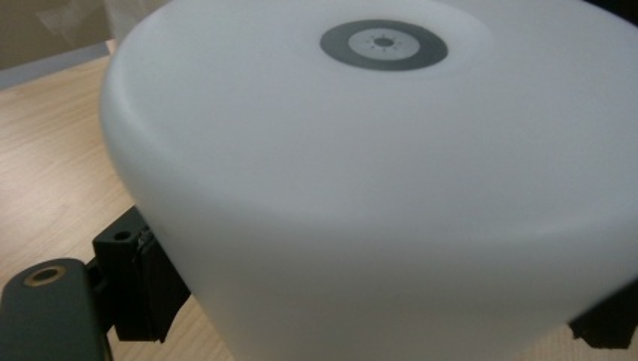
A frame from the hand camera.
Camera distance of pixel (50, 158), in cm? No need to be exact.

That's 27 centimetres.

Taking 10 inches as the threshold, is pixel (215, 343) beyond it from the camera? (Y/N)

N

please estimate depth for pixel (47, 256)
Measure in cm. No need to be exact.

Maybe 20 centimetres.

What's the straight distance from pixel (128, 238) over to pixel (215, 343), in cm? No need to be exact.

Somewhere around 12 centimetres.

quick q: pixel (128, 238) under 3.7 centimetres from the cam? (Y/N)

N

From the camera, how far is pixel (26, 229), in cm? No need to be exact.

22 centimetres from the camera.

